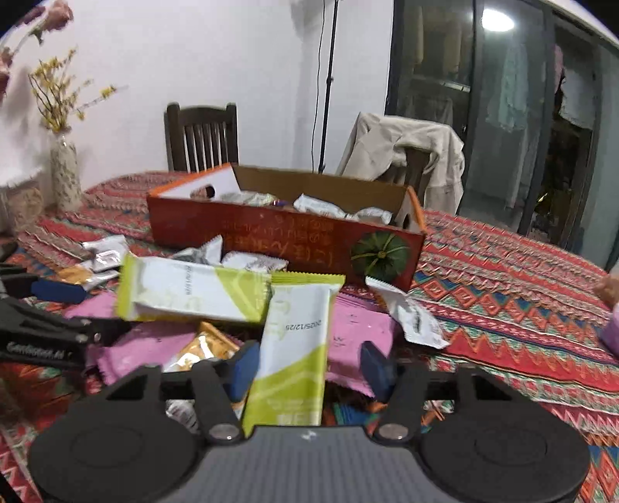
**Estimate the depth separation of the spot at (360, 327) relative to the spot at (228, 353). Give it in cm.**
Along the depth axis, the spot at (360, 327) lies beyond the spot at (228, 353) by 4.0 centimeters.

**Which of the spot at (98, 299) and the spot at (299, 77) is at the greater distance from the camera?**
From the camera's viewpoint, the farther of the spot at (98, 299) and the spot at (299, 77) is the spot at (299, 77).

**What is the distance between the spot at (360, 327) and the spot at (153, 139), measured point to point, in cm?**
The estimated distance from the spot at (153, 139) to the spot at (360, 327) is 93.1 centimeters.

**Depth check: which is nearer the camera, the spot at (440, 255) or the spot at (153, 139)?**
Between the spot at (440, 255) and the spot at (153, 139), the lens is nearest to the spot at (440, 255).

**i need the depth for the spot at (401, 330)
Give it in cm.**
From where the picture was taken, the spot at (401, 330) is about 21.5 centimeters away.

